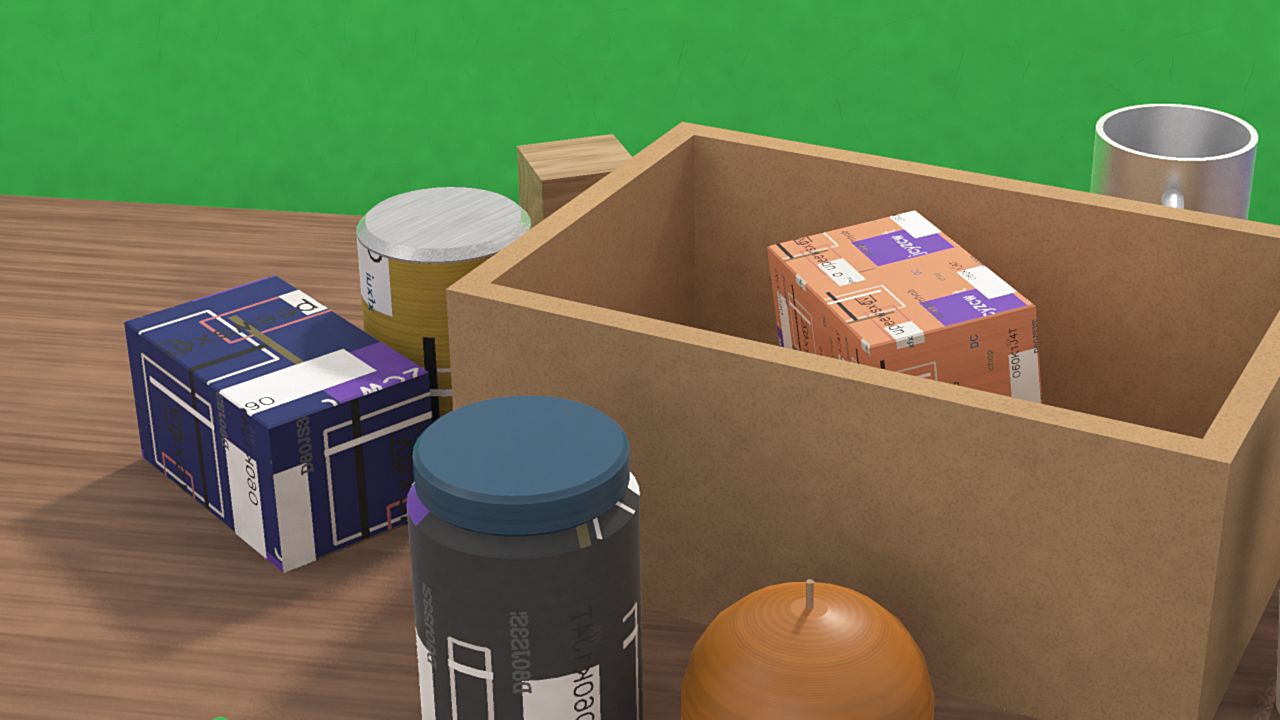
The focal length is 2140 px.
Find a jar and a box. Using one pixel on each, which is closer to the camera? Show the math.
Jar: pixel (526, 564), depth ≈ 67.4 cm
Box: pixel (279, 418), depth ≈ 83.7 cm
Compare the depths: 67.4 < 83.7
Answer: jar
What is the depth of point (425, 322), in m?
0.89
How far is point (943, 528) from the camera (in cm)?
75.5
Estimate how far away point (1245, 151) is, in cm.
98.2
